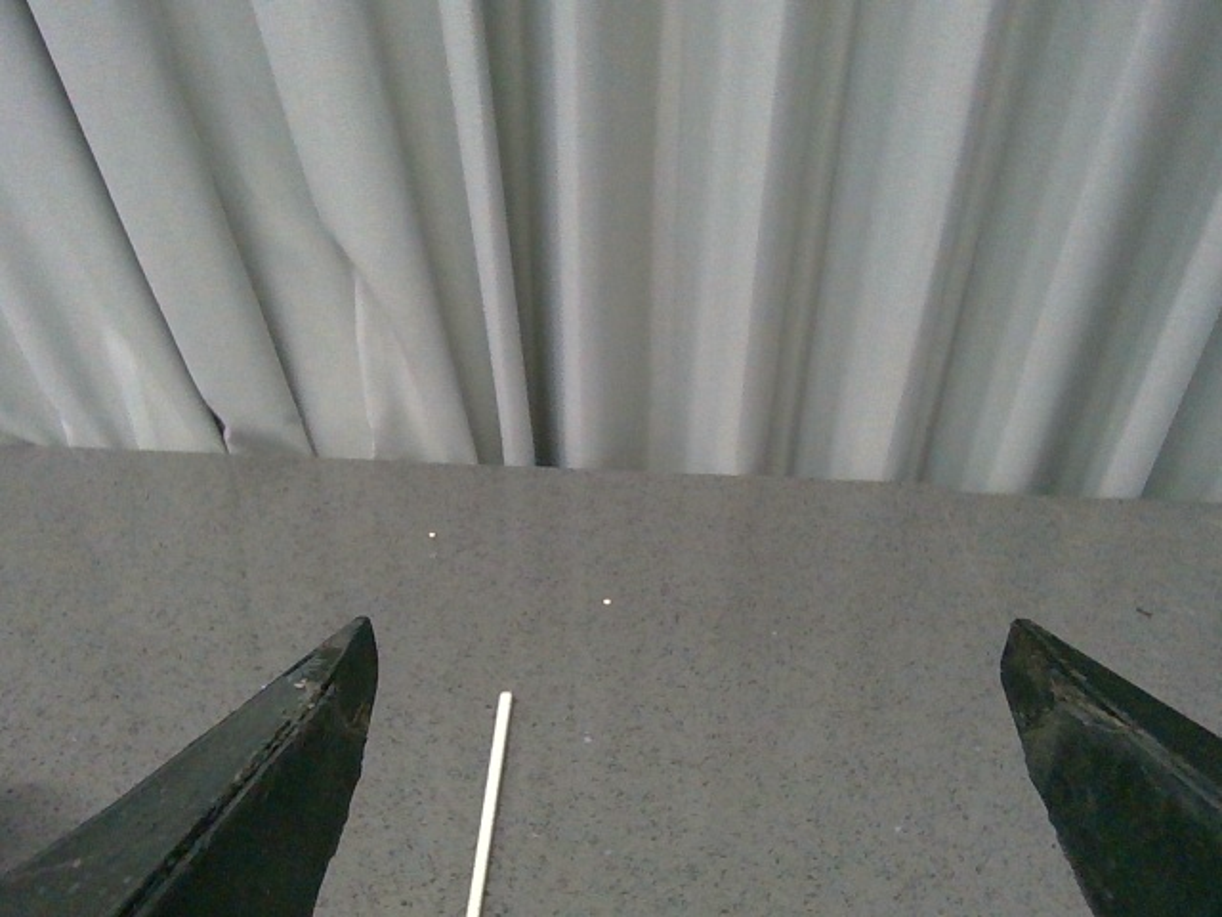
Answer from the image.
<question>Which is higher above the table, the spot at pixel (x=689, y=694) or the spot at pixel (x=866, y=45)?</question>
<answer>The spot at pixel (x=866, y=45).</answer>
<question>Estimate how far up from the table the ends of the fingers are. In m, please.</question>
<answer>0.291 metres.</answer>
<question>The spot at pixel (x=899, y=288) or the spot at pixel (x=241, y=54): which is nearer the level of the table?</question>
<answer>The spot at pixel (x=899, y=288).</answer>
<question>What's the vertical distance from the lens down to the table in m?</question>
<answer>0.361 metres.</answer>
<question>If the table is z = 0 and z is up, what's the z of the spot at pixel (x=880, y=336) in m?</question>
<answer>0.134 metres.</answer>
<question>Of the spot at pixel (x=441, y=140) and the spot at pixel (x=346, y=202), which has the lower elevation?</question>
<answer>The spot at pixel (x=346, y=202).</answer>
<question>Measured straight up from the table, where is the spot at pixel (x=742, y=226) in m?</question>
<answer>0.224 metres.</answer>
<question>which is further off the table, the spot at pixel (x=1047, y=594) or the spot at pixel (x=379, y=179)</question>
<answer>The spot at pixel (x=379, y=179).</answer>
